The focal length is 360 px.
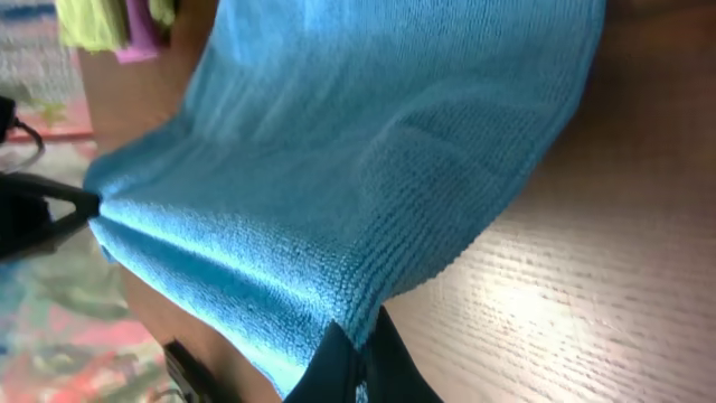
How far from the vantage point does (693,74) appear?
0.12 meters

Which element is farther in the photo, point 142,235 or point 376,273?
point 142,235

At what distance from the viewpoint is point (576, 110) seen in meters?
0.15

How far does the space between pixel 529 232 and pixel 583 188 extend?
3.1 centimetres

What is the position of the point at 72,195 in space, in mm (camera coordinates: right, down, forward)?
(-205, -3, 261)

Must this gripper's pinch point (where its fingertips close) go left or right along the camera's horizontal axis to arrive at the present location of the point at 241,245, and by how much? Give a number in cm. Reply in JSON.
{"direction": "left", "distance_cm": 4.2}

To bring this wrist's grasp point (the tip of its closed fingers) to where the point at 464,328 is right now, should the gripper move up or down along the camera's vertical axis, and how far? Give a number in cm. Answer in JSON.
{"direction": "down", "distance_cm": 3.8}

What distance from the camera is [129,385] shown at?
124.9 cm

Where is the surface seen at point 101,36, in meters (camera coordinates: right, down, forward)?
(-0.288, -0.186, 0.408)

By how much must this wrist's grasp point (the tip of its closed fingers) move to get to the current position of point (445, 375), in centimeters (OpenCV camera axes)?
(5.6, 7.3, 12.7)

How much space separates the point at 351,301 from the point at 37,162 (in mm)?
1252

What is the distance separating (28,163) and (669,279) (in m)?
1.30

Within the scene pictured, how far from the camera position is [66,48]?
98.2 cm

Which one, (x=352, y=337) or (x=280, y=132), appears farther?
(x=280, y=132)

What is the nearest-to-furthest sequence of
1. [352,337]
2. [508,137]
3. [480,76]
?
1. [352,337]
2. [508,137]
3. [480,76]

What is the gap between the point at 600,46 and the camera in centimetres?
13.8

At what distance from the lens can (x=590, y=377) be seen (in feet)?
0.53

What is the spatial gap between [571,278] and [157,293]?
70.9 centimetres

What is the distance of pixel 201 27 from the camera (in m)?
0.36

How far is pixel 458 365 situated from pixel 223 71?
0.902ft

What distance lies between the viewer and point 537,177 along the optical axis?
0.537 ft

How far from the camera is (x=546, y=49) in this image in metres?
0.14

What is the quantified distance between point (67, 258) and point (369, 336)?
1.33 m

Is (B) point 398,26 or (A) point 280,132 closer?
(B) point 398,26

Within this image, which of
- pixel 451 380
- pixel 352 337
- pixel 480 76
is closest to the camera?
pixel 352 337

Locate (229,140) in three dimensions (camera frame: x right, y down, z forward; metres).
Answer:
(-0.091, -0.043, 0.265)

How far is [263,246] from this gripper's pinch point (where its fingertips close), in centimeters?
4.7
